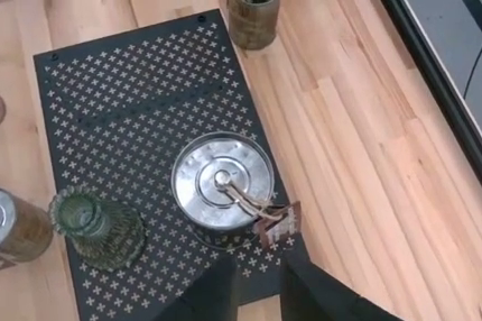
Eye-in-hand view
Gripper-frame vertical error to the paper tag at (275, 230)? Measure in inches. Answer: down: 2.3 in
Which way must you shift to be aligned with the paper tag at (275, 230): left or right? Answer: right
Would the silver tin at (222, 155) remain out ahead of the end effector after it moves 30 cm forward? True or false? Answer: false
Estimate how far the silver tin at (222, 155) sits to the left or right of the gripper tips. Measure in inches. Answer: left: 0.5 in
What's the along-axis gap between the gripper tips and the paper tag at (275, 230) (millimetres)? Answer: 153 mm
